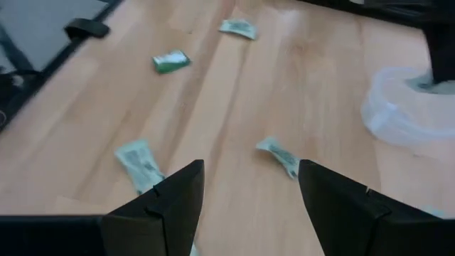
Q1. How far forward is the green-and-white packet seen at x=236, y=25, measured from the fingertips along where the gripper points?
[A] 22.2 in
[B] 7.3 in
[C] 4.2 in
[D] 12.7 in
A1. [D]

Q2. Looking through the wrist camera, do I go up or down to face the green-and-white packet seen at x=236, y=25 head-on?
[A] up
[B] down
A2. [A]

